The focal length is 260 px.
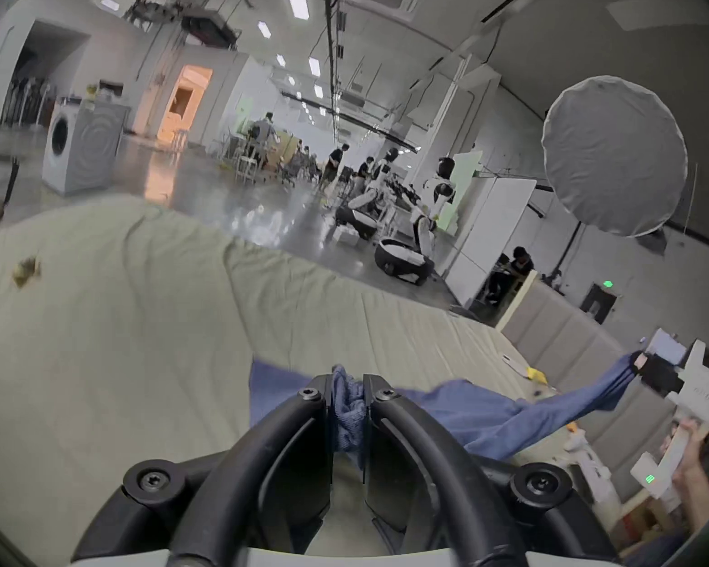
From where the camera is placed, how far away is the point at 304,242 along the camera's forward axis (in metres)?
2.875

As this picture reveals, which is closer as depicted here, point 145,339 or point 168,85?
point 145,339

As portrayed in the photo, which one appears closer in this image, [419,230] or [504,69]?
[419,230]

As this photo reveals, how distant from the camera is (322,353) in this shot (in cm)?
56.6

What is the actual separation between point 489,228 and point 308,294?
2990 millimetres

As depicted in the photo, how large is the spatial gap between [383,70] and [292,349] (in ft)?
27.986

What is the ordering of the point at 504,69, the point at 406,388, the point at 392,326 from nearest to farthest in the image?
the point at 406,388 → the point at 392,326 → the point at 504,69

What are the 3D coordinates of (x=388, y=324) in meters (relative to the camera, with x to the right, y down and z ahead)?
(0.112, 0.135, 0.837)

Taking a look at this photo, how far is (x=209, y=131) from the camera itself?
5.208m

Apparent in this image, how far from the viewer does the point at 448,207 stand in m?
3.769

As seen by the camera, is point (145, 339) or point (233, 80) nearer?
point (145, 339)

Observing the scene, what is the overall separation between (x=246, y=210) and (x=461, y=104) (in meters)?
5.493

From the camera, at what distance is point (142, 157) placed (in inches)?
122.00

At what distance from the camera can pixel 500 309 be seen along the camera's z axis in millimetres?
4148

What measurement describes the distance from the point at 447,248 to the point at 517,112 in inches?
213.77

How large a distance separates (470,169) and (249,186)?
153.74 inches

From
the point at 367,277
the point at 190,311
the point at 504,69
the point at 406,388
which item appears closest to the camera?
the point at 190,311

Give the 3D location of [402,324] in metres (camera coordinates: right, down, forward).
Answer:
(0.166, 0.144, 0.883)

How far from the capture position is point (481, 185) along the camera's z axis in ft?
11.662

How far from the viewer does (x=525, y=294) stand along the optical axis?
1.180m

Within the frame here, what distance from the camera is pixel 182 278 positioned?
0.538m

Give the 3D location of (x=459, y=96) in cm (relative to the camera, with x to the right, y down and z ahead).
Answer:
(255.8, -442.2, 477.7)

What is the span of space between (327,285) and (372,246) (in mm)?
3202
